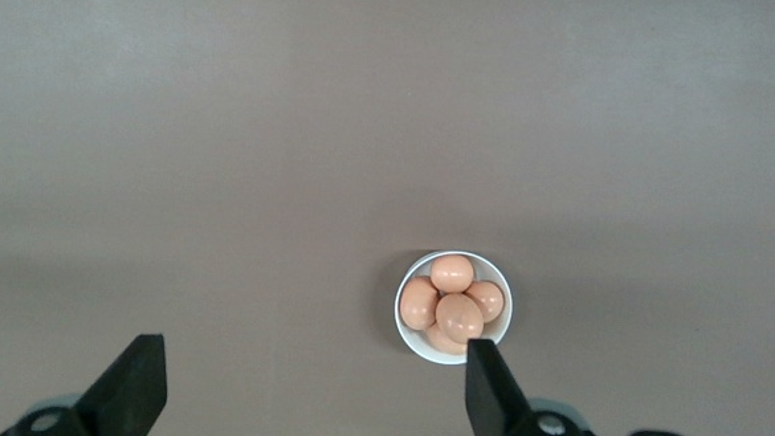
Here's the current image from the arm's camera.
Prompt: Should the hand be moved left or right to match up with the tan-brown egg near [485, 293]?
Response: right

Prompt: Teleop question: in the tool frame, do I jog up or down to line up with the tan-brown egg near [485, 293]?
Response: down

